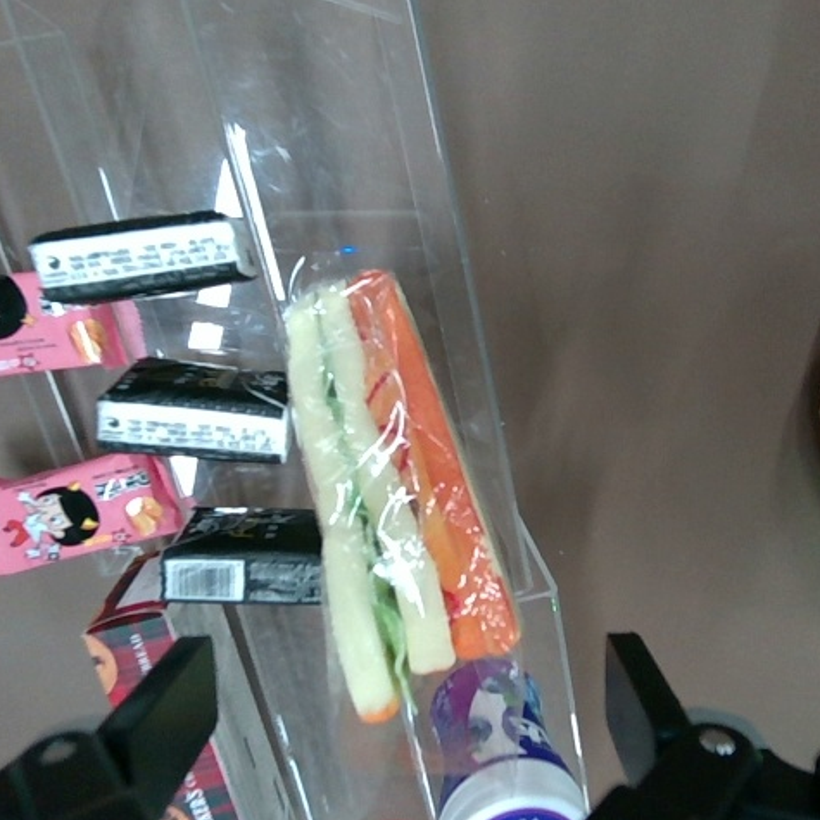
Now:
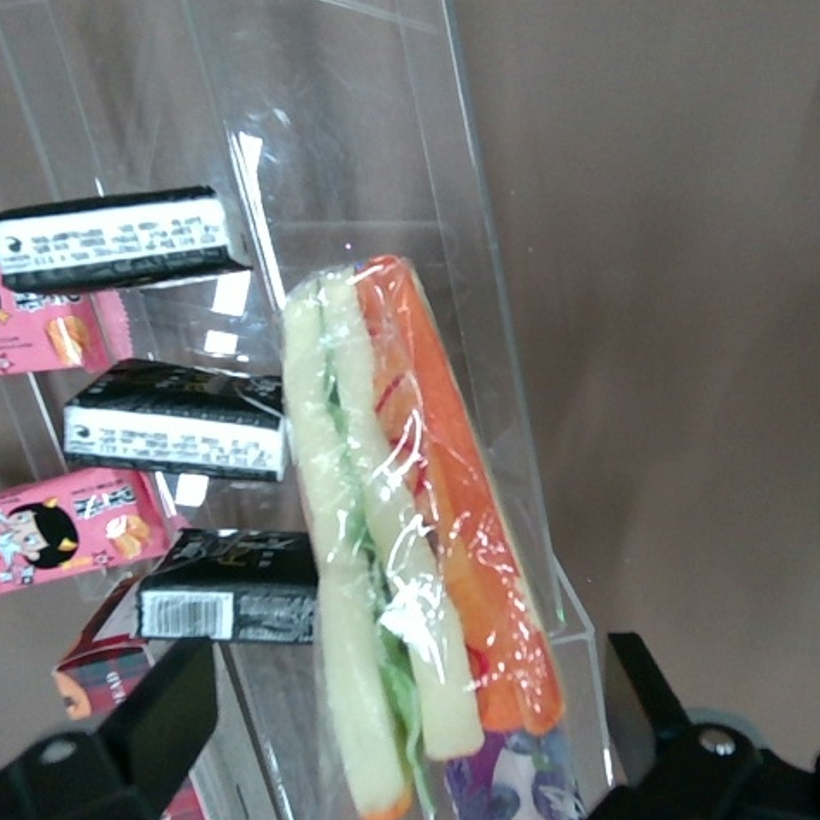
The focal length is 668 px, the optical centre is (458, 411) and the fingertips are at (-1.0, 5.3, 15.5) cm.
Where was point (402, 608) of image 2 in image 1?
[390, 559]
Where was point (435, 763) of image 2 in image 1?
[417, 676]
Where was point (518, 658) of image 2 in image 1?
[483, 598]
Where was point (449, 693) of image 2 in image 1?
[428, 624]
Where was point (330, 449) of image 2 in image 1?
[329, 435]
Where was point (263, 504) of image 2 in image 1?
[264, 486]
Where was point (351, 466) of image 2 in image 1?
[347, 448]
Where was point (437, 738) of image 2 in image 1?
[418, 658]
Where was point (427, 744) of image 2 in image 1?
[411, 663]
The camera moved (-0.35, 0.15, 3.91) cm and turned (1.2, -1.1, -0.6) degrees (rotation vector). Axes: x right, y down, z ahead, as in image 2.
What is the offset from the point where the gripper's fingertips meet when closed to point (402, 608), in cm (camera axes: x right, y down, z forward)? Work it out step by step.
Same point in image 1: (390, 559)
Lens distortion: small
With the camera's turn undone = (390, 559) rotated by (-1.2, 1.1, 0.6) degrees = (401, 573)
Shift in y = 573 - 608 = -35 px
Pixels from centre = 573 - 411 = 162 px
Depth = (focal length * move down - pixels from centre * move ahead) / shift = (668 * 0.15 - 162 * 3.91) / (-35) = (100.2 - 633.42) / (-35) = -533.22 / (-35) = 15.2 cm
Right of the camera = (x - centre x) * depth / focal length = (402 - 458) * 15.2 / 668 = -1.3 cm
Down from the camera = (y - centre y) * depth / focal length = (608 - 411) * 15.2 / 668 = 4.5 cm
Offset = (right, down, depth) - fingertips = (-1.3, 4.5, 15.2) - (-1.0, 5.3, 15.5) = (-0.3, -0.8, -0.3) cm
If I closed now, would that point be between the fingertips? yes
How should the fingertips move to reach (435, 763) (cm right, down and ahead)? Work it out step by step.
Same point in image 1: (417, 676)
Lens distortion: small
With the camera's turn undone = (417, 676) rotated by (-1.2, 1.1, 0.6) degrees = (427, 692)
Shift in y = 692 - 763 = -71 px
Pixels from centre = 692 - 411 = 281 px
Depth = (focal length * move down - pixels from centre * move ahead) / shift = (668 * 0.15 - 281 * 3.91) / (-71) = (100.2 - 1098.71) / (-71) = -998.51 / (-71) = 14.1 cm
Right of the camera = (x - centre x) * depth / focal length = (435 - 458) * 14.1 / 668 = -0.5 cm
Down from the camera = (y - centre y) * depth / focal length = (763 - 411) * 14.1 / 668 = 7.4 cm
Offset = (right, down, depth) - fingertips = (-0.5, 7.4, 14.1) - (-1.0, 5.3, 15.5) = (0.5, 2.1, -1.4) cm
If I closed now, would that point be between the fingertips? no
